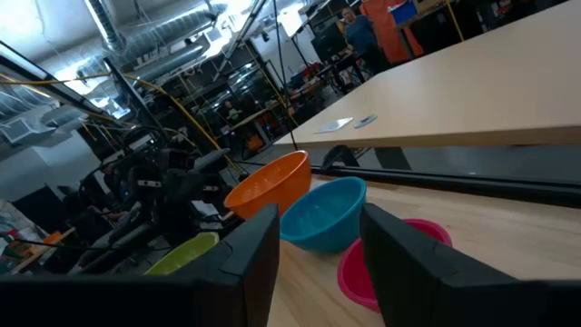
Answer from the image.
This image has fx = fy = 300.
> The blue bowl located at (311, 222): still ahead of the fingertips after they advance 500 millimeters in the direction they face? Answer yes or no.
No.
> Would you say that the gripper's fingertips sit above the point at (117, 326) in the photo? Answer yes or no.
Yes.
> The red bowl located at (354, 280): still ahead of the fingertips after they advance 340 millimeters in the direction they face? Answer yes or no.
No.
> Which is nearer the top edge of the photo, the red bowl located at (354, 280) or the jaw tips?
The jaw tips.
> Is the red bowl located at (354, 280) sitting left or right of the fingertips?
Right.
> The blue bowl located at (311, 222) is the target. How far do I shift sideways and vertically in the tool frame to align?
Right by 22 millimeters, down by 210 millimeters.
